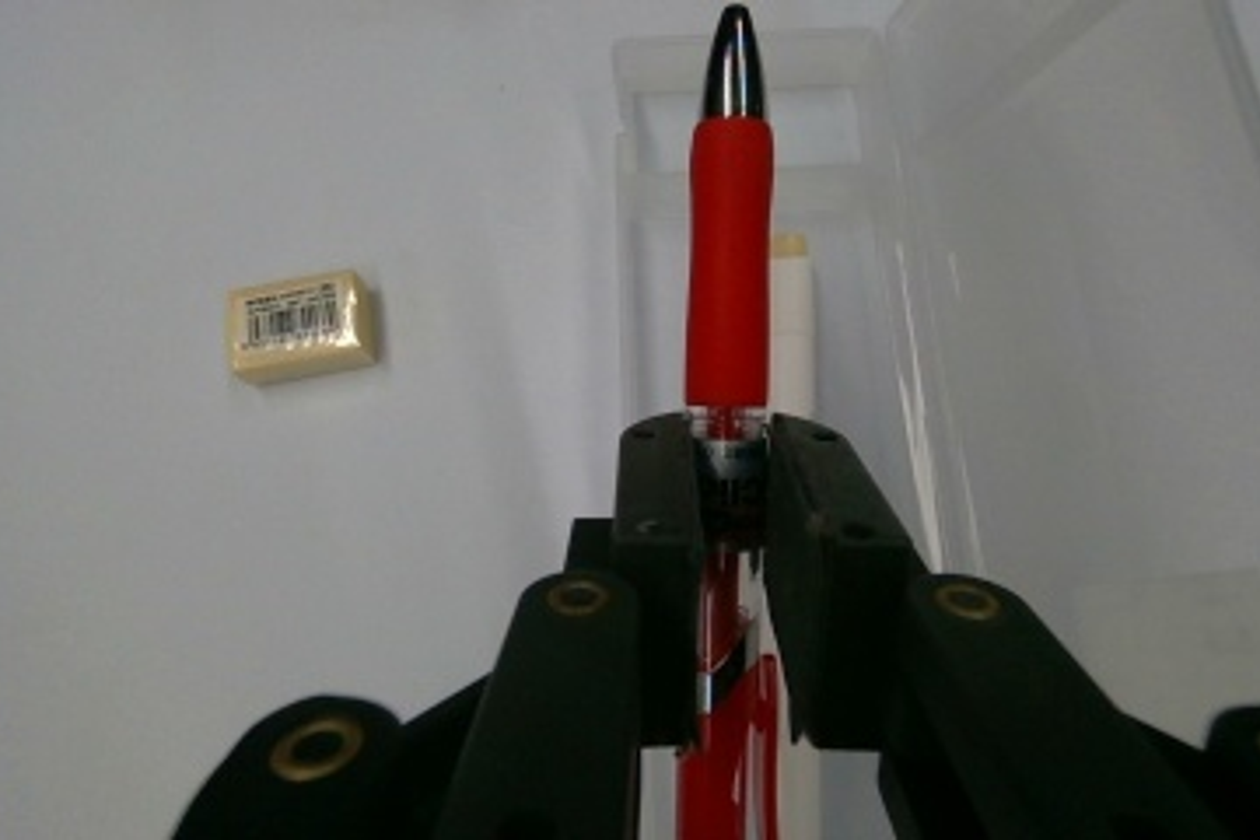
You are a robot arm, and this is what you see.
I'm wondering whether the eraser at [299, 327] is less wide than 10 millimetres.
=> No
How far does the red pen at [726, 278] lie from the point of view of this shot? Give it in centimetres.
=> 9.1
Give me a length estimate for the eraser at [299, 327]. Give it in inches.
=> 1.4
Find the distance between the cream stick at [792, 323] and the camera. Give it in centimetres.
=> 19.7
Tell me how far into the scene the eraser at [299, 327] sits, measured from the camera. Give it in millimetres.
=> 187
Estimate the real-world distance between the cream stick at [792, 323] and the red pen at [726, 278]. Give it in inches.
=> 4.3
